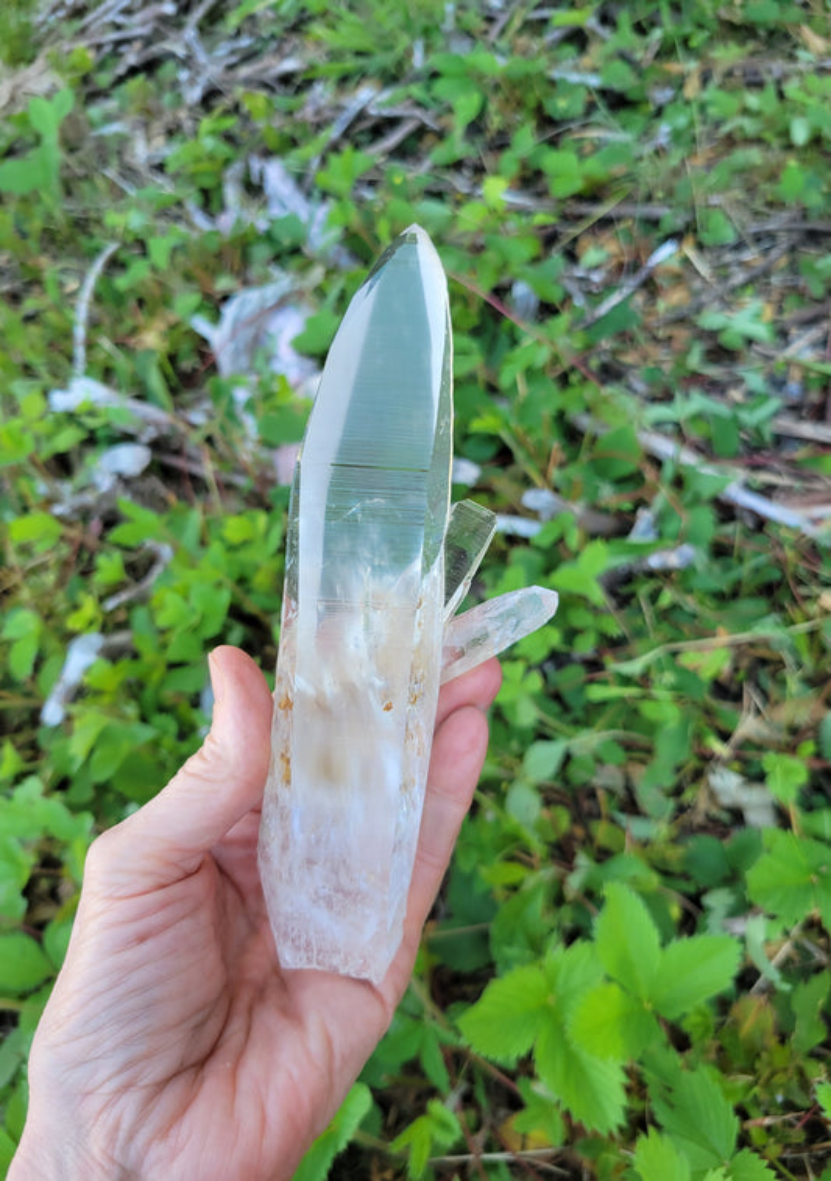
The real-world distance between the white dry branch at pixel (700, 465) and the serrated leaf at pixel (580, 1078) is approximately 40 centimetres.
